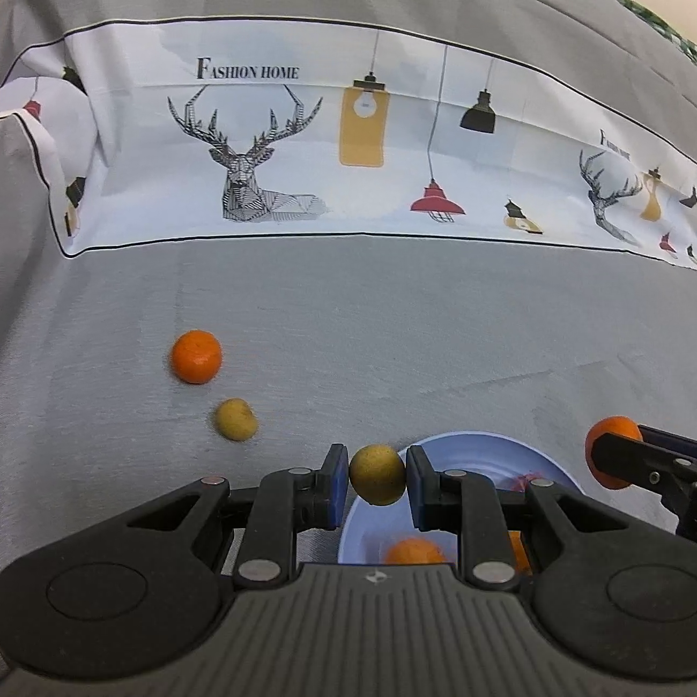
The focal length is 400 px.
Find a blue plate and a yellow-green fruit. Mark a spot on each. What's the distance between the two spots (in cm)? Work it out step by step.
Blue plate: pixel (371, 528), depth ~ 23.7 cm
Yellow-green fruit: pixel (377, 470), depth ~ 12.8 cm
Difference across the image ~ 7.2 cm
Depth difference = 23.7 - 12.8 = 10.9 cm
Distance = sqrt(difference across the image**2 + depth difference**2) = sqrt(7.2**2 + 10.9**2) = 13.1 cm
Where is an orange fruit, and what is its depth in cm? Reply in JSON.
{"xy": [195, 354], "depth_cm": 26.5}
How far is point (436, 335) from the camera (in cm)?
37.3
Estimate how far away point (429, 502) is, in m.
0.094
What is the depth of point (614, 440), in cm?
16.1
